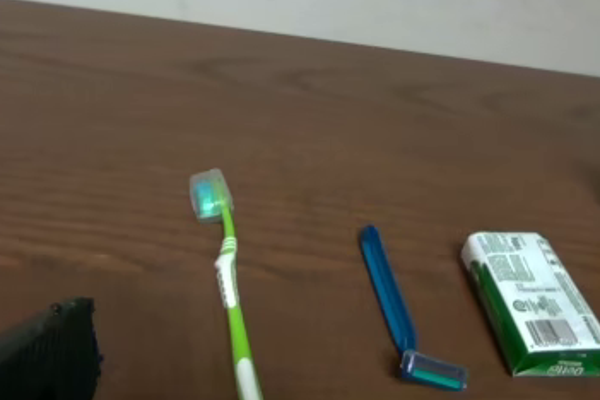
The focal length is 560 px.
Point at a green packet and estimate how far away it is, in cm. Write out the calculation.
Pixel: (549, 332)
Endpoints: (507, 232), (568, 376)
Span in the image = √((568 - 507)² + (376 - 232)²) = 156 px
True span ≈ 8.6 cm
Distance = focal length · true span / span in the image = 560 · 8.6 / 156 = 30.9 cm
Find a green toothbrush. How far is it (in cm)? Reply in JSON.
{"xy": [212, 200], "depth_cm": 34.5}
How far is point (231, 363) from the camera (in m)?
0.267
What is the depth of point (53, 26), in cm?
51.9
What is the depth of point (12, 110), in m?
0.400
